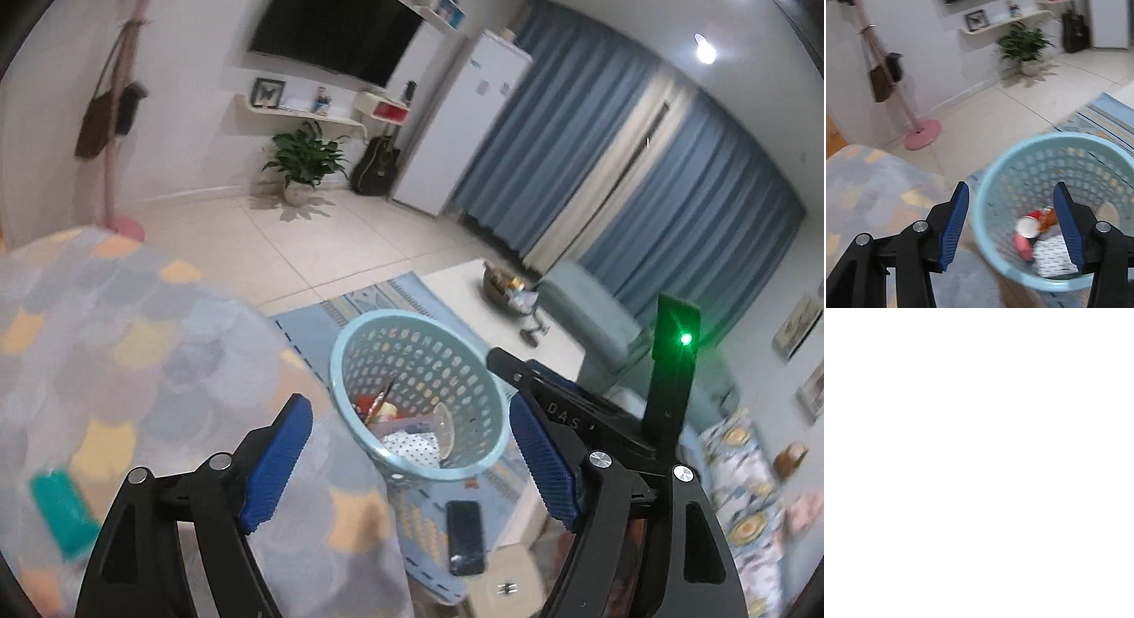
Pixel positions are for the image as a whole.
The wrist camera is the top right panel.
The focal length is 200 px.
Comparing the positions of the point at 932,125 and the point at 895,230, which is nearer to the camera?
the point at 895,230

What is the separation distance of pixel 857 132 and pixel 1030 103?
1.584m

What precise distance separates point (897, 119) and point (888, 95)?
1.451ft

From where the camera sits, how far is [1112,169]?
0.302 meters

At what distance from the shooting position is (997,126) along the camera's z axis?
1.484 meters

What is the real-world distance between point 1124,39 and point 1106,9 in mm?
433

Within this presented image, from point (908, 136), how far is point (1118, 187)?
5.576ft

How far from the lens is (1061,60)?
1927 millimetres

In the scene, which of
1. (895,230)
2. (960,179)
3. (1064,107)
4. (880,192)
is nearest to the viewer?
(895,230)

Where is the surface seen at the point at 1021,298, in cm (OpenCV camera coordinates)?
(8.0, 34.2, 38.6)

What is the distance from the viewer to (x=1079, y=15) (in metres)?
1.746

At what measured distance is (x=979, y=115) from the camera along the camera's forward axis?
1.654 metres

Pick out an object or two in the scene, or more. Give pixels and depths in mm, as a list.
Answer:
- potted plant [1023, 46]: 1603 mm
- pink coat stand [924, 135]: 1653 mm

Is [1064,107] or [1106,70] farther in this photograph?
[1106,70]

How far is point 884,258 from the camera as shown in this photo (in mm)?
68

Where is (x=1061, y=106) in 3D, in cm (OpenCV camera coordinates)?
(60.3, -35.0, 140.8)

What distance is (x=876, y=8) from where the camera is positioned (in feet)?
3.729

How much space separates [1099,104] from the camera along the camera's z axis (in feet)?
2.370
